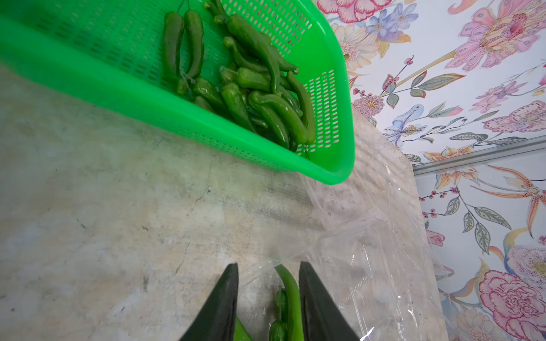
Operator: What's the depth to the bright green perforated plastic basket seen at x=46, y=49?
Robot: 87mm
Operator: How far is the small green pepper seen at x=230, y=91 from my fingertips?
Robot: 172mm
Operator: Estimate the sideways and vertical offset of the bright green perforated plastic basket from the gripper's line of sight.
Robot: left 102mm, up 93mm
